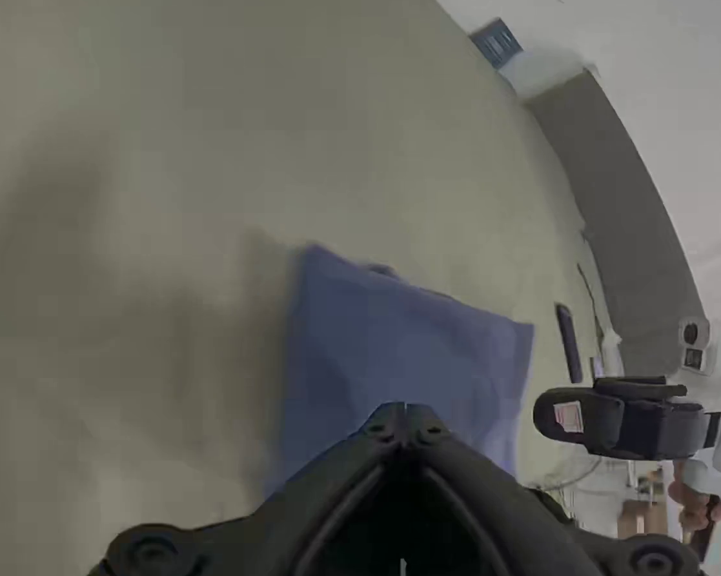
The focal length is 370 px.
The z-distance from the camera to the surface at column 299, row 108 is 9.7 in.
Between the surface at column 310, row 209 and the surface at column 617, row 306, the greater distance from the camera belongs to the surface at column 617, row 306.
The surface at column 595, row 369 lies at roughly 27.5 in from the camera.
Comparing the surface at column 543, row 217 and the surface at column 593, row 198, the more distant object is the surface at column 593, row 198.
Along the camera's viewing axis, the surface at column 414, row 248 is 12.1 in out.
